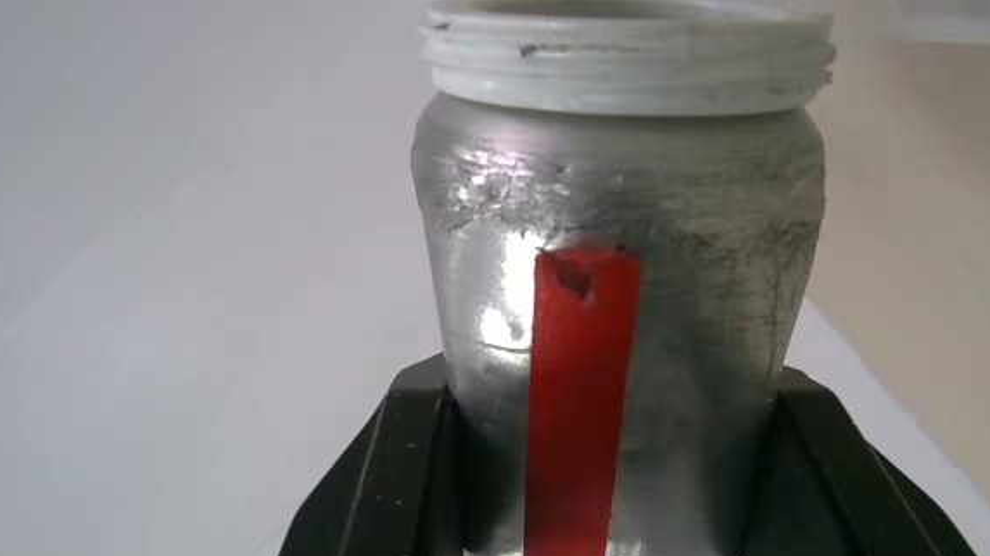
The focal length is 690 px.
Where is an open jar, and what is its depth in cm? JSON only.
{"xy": [619, 349], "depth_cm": 6.5}
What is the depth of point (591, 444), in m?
0.070
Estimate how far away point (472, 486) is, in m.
0.082
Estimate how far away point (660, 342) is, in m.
0.065
